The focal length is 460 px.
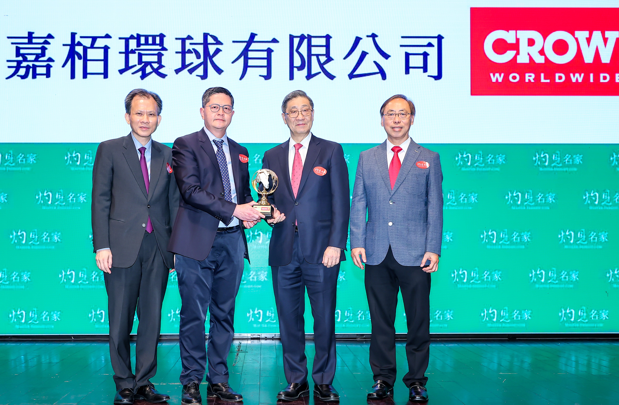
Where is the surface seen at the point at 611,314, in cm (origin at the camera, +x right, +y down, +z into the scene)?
(282, 105, 429)

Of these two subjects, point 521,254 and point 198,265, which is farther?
point 521,254

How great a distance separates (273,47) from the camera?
168 inches

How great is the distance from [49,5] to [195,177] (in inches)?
114

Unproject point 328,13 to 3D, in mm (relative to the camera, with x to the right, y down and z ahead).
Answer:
(178, -1761, 4266)

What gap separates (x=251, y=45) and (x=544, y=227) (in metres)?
3.21

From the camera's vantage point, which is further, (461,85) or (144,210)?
(461,85)

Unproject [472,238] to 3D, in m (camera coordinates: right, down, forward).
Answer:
(1.52, 0.34, 4.30)

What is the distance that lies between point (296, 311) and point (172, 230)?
0.86 meters

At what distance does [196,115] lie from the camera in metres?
4.22

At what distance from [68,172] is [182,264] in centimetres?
229

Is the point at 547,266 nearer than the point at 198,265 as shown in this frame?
No

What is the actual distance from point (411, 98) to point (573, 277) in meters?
2.26

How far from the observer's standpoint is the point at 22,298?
4.16 m

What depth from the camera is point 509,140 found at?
4305 mm

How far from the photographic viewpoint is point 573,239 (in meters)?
4.30

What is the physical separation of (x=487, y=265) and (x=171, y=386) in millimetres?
2955

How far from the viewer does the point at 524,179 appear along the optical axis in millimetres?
4312

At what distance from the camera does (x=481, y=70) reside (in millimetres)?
4312

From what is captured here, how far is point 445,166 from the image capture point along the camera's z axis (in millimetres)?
4309

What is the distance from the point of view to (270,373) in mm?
3180
